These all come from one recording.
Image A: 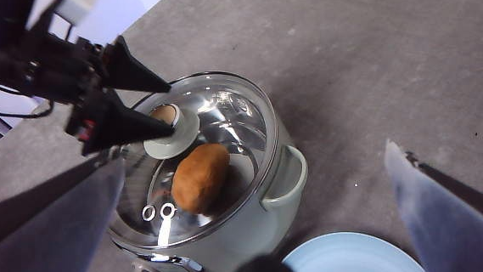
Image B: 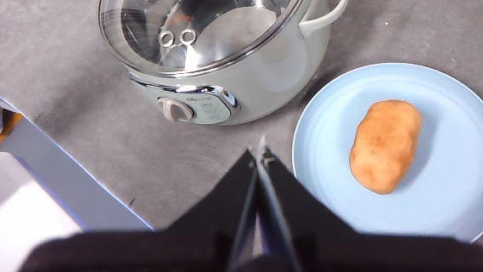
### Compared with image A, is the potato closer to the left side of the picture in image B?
no

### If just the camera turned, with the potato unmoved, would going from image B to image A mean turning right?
yes

